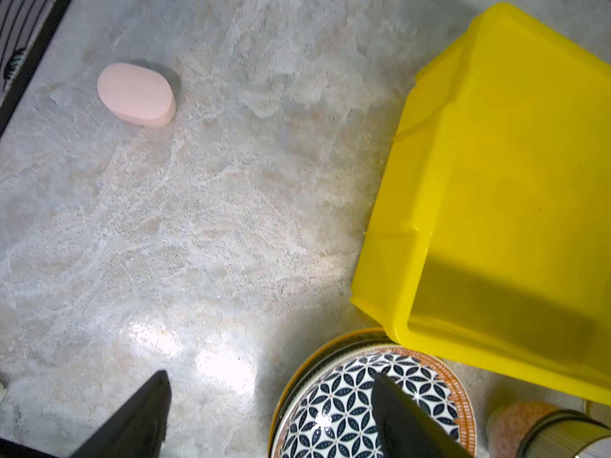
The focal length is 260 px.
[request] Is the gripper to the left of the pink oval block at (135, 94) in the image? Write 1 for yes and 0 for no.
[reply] 0
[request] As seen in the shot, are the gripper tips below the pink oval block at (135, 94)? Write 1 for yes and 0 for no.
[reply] 1
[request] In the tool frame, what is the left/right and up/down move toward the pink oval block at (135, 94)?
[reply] left by 4.3 in, then up by 3.5 in
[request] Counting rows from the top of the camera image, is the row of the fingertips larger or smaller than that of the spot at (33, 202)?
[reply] larger
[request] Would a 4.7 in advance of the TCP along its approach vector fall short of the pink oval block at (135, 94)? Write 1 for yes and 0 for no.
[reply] 1
